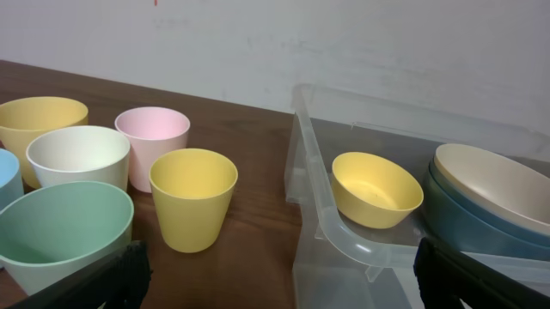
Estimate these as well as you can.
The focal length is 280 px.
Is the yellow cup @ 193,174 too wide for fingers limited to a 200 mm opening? No
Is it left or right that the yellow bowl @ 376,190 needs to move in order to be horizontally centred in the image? left
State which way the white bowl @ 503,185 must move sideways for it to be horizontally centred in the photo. left
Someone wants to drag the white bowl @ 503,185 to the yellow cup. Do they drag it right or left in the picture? left
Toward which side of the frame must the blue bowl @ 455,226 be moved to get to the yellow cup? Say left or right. left
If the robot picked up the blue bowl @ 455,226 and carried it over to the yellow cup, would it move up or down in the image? up
